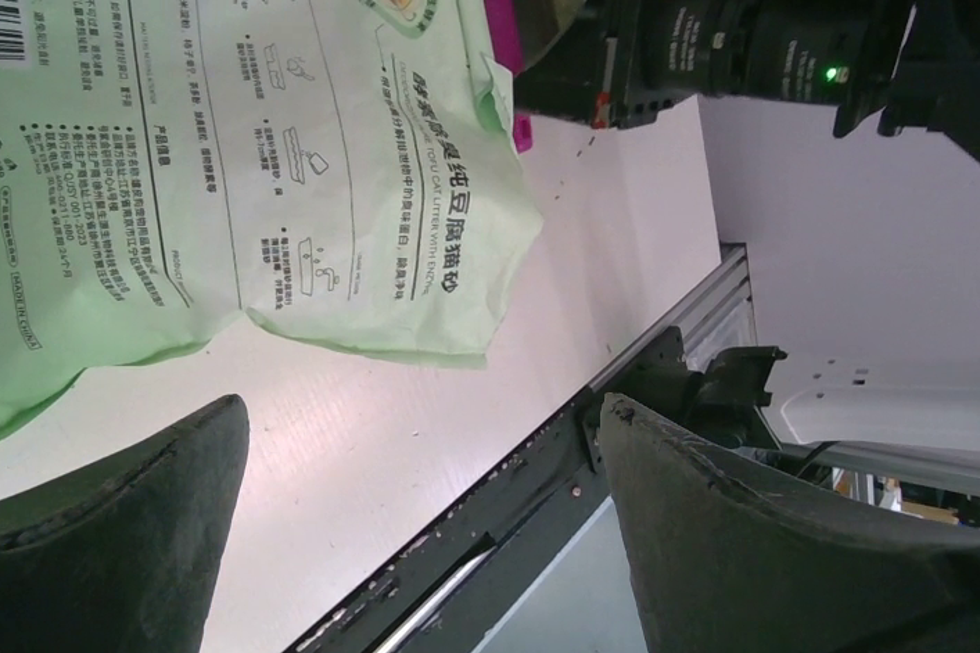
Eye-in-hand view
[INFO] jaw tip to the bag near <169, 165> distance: 14.5 cm.
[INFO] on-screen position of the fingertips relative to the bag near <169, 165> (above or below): Below.
